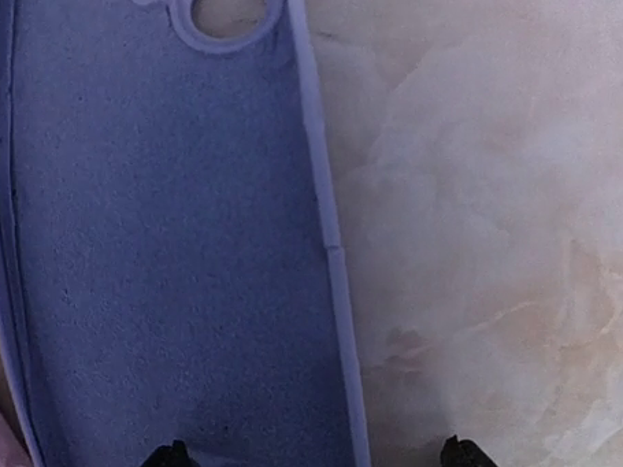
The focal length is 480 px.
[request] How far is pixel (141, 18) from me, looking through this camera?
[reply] Approximately 9.5 centimetres.
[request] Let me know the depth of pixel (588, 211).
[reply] 9.5 centimetres, roughly.
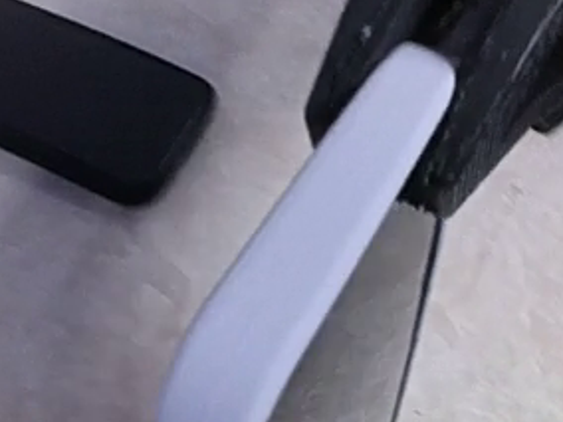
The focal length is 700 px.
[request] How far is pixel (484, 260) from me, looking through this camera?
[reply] Approximately 29.8 centimetres.
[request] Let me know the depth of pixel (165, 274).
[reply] 25.0 centimetres, roughly.
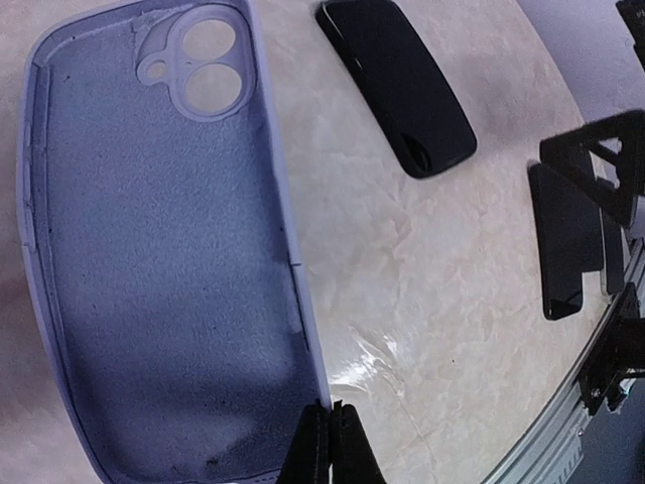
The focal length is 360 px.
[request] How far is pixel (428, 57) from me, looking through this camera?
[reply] Approximately 24.5 centimetres.
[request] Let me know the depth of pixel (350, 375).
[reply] 19.7 centimetres, roughly.
